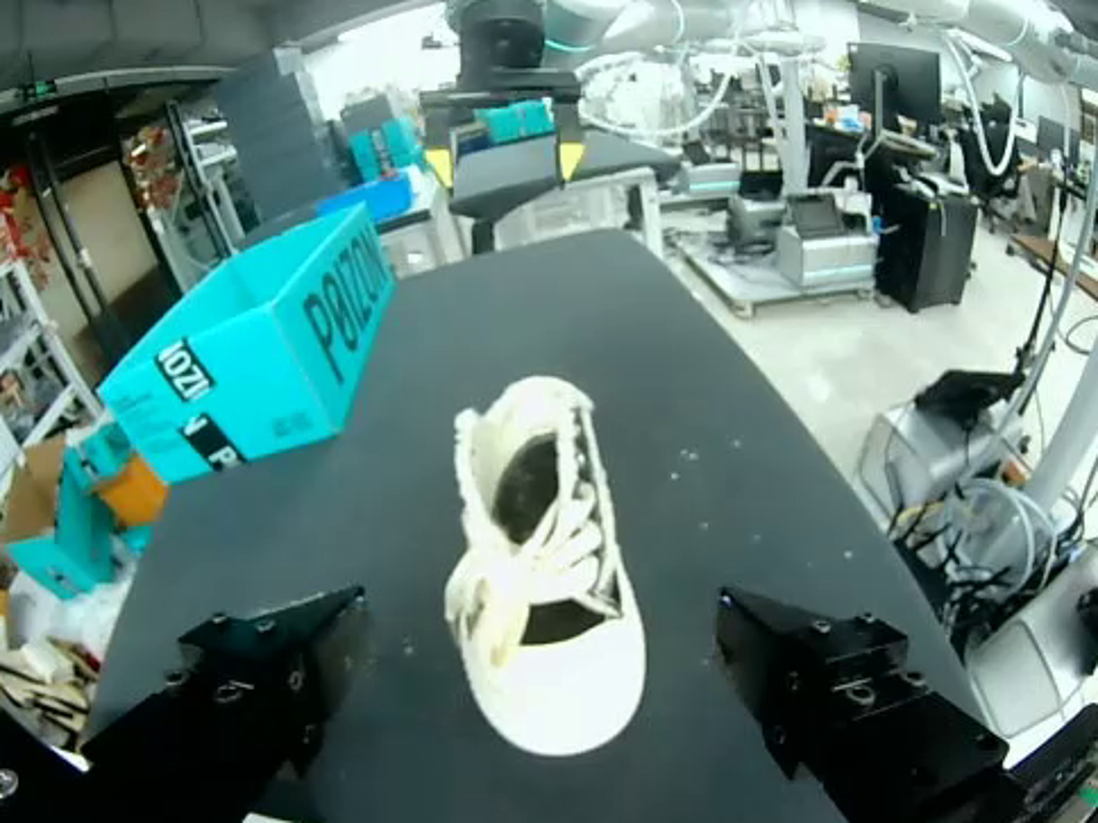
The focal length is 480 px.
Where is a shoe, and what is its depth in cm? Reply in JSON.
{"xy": [536, 579], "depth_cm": 21.2}
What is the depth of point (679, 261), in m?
2.301
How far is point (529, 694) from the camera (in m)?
0.195
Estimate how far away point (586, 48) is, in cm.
42.0
